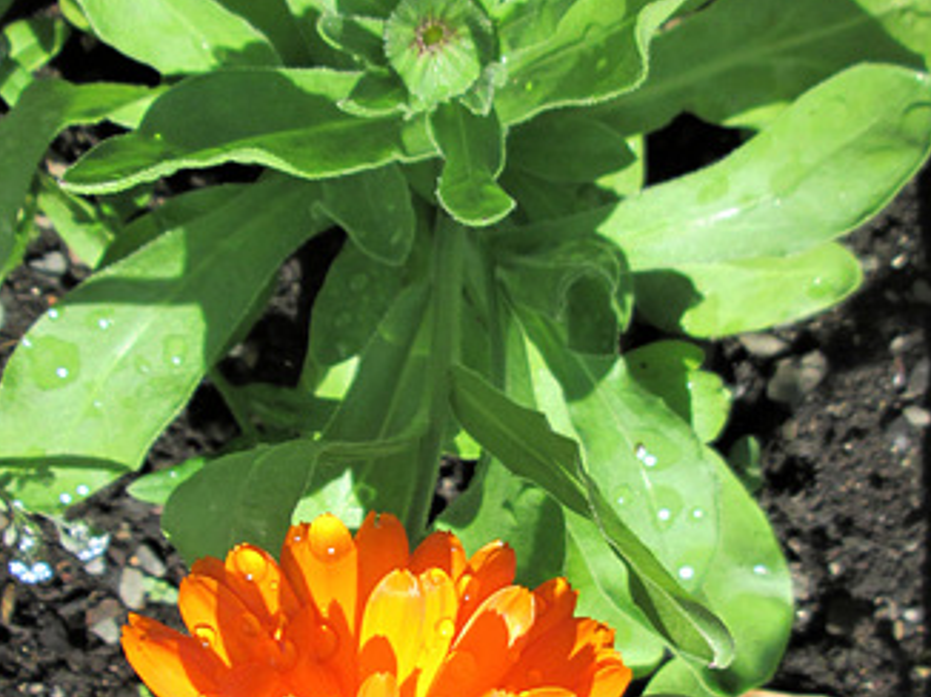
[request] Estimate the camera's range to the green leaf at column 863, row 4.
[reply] 0.293 m
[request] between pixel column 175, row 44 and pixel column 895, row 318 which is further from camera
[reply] pixel column 895, row 318
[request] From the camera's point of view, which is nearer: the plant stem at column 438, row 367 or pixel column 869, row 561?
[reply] the plant stem at column 438, row 367
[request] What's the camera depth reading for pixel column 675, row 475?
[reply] 0.273 m
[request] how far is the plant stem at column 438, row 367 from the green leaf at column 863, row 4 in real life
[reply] 0.091 m
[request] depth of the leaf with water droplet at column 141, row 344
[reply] 0.271 m
